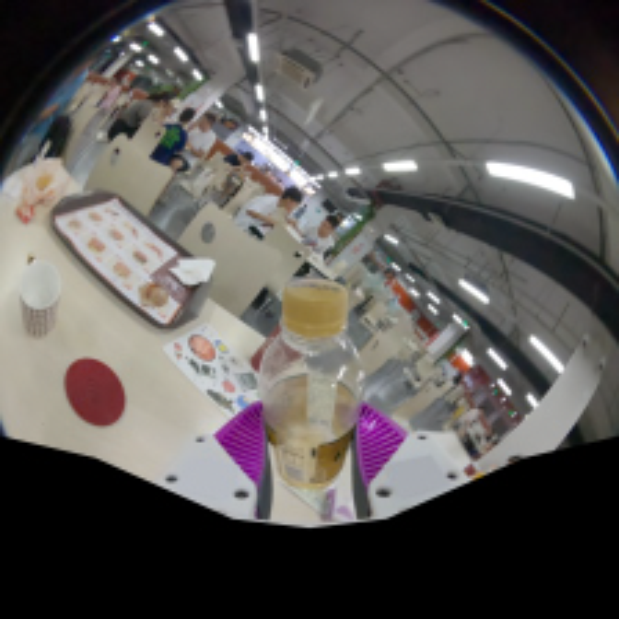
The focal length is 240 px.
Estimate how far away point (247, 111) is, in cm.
553.9
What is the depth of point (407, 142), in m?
3.25
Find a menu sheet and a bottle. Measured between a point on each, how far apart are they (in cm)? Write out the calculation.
Menu sheet: at (122, 250), depth ≈ 36.1 cm
Bottle: at (310, 388), depth ≈ 9.3 cm
Gap across the image ≈ 40.5 cm
Depth gap = 36.1 − 9.3 = 26.8 cm
Total distance = √(gap across the image² + depth gap²) = √(40.5² + 26.8²) = 48.6 cm
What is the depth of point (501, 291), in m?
4.31
